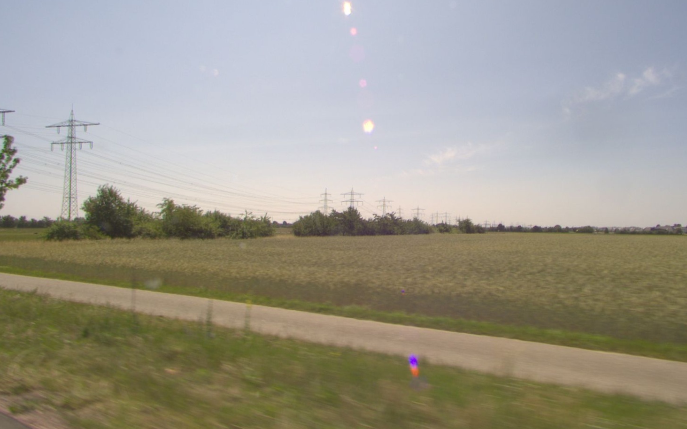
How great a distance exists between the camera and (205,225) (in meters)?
57.1

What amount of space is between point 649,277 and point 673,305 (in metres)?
5.65

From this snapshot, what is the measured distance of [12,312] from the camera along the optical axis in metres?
8.91

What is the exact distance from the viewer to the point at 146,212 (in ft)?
187

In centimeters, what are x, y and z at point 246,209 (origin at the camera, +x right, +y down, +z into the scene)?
(-1318, -65, 6486)

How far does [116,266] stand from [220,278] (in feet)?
24.7

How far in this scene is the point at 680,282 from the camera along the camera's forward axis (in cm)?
1392

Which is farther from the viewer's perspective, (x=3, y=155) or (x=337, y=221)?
(x=337, y=221)

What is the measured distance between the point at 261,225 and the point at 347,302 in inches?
2343

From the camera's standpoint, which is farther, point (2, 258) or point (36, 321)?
point (2, 258)

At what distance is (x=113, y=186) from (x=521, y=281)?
47231mm

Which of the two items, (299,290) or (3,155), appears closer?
(299,290)

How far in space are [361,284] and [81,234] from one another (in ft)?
128

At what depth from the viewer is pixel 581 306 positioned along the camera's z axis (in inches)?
428

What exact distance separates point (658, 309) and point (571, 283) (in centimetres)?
319

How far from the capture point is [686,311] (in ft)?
31.9

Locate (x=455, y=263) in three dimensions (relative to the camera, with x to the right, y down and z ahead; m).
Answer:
(5.10, 2.12, 20.53)

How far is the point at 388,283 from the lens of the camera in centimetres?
1432

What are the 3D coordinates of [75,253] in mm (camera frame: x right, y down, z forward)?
(-14734, 2059, 26965)

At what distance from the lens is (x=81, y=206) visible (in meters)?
49.2

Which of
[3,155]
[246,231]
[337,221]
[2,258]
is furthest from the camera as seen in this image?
[337,221]

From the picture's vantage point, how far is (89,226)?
50128 millimetres

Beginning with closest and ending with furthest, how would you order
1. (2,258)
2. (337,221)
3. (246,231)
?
1. (2,258)
2. (246,231)
3. (337,221)
